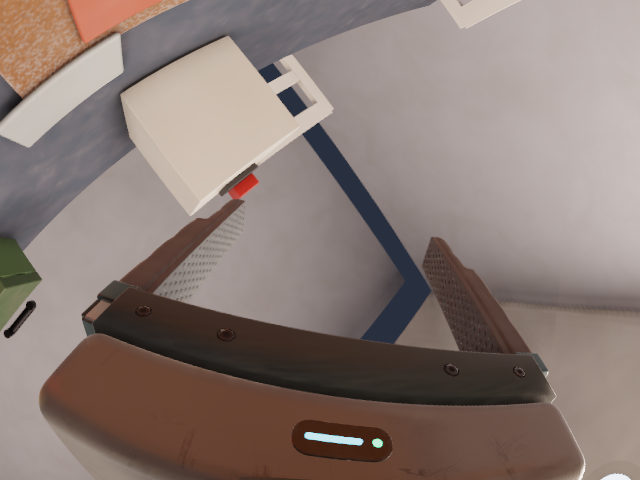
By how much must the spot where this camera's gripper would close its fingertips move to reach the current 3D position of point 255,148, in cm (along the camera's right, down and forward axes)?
(-9.7, -11.7, 17.9)

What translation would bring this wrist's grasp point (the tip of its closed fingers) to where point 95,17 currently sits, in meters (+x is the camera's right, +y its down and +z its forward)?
(-0.181, -0.164, -0.064)

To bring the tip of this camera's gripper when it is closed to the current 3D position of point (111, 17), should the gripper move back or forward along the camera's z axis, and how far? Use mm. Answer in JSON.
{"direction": "back", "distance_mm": 50}

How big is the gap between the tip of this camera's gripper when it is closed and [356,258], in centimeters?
308.4

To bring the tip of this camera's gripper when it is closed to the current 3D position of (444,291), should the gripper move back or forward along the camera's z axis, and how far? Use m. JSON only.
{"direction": "back", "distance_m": 0.044}

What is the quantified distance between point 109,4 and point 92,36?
3.3 cm

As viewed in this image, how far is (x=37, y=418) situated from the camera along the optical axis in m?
1.581

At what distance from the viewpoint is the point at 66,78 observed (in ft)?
0.575

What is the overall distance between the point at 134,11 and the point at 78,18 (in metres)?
0.056

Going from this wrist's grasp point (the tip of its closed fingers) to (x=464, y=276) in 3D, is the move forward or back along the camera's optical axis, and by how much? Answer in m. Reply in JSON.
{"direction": "back", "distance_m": 0.058}

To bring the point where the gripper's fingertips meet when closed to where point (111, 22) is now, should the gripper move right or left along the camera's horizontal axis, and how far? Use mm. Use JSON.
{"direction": "left", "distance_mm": 181}

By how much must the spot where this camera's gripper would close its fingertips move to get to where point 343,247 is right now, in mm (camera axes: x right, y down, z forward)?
(233, 82, 2979)

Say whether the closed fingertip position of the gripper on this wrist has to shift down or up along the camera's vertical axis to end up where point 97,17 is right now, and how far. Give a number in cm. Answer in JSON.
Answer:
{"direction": "up", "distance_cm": 16.5}

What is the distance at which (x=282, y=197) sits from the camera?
2876 millimetres

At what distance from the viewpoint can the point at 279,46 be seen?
1.893 ft

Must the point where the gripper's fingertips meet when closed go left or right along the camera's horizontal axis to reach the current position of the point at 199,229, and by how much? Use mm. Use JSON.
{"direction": "left", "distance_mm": 72}

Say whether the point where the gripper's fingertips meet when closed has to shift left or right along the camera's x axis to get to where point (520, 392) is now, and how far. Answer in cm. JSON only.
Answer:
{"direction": "right", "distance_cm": 4.3}

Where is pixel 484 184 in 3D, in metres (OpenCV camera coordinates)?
(1.052, -0.355, 1.747)

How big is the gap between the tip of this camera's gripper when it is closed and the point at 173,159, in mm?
247
